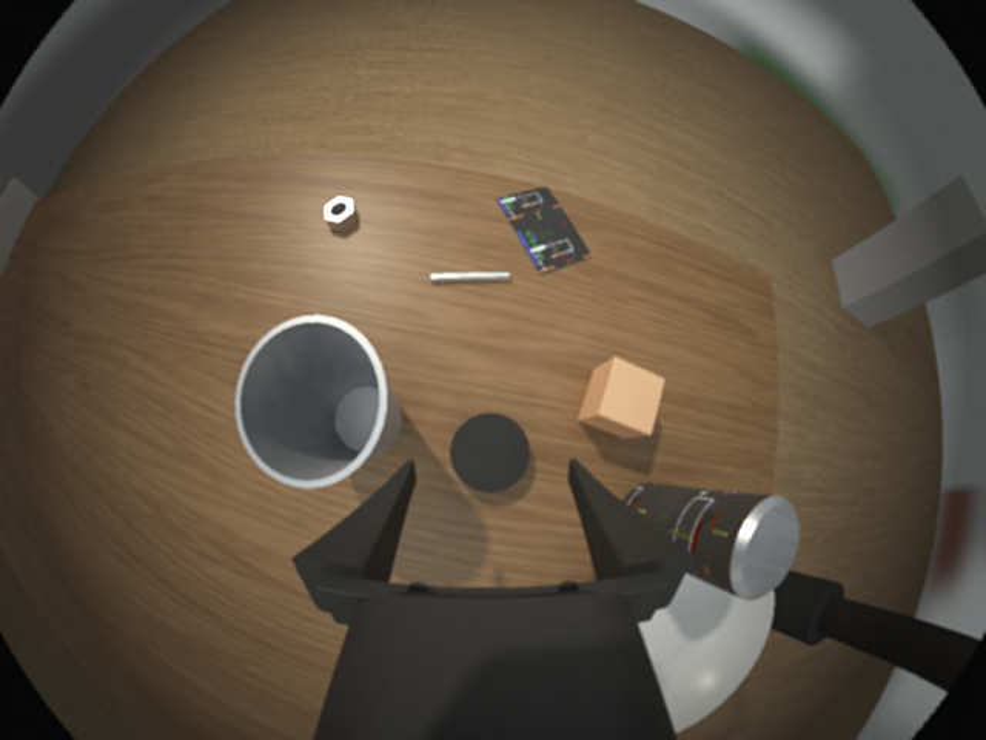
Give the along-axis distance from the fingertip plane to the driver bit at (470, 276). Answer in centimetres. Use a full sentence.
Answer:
Projected onto the approach axis, the distance from the fingertips to the driver bit at (470, 276) comes to 15.0cm.
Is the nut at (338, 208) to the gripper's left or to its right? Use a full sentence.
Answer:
To reach the nut at (338, 208), the hand has to go left.
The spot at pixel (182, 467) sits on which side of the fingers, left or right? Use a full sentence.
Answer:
From the hand's current position, the spot at pixel (182, 467) is to the left.
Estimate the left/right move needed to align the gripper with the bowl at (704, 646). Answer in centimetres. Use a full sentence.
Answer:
The left/right gap between the gripper fingers and the bowl at (704, 646) measures 19.6cm to the right.
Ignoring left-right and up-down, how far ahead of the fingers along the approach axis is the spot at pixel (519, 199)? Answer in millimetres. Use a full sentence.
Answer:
To be level with the spot at pixel (519, 199), the gripper must still advance 199mm.
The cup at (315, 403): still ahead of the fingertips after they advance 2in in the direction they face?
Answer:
yes
